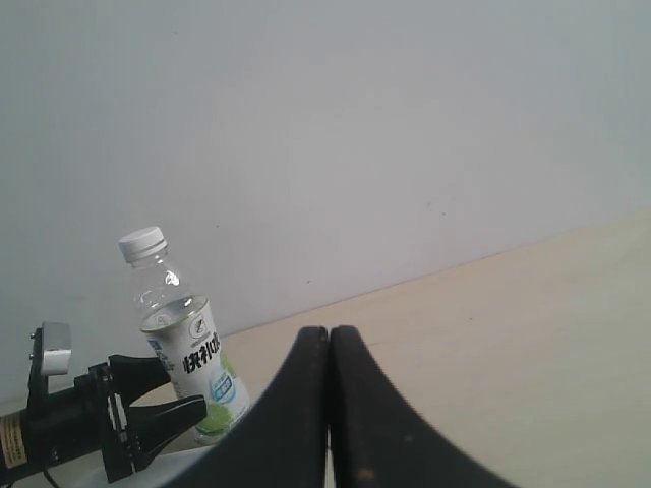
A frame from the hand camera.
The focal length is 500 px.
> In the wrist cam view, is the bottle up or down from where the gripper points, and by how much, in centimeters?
down by 22.2
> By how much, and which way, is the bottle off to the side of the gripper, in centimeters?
left by 12.0
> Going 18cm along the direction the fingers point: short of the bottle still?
yes
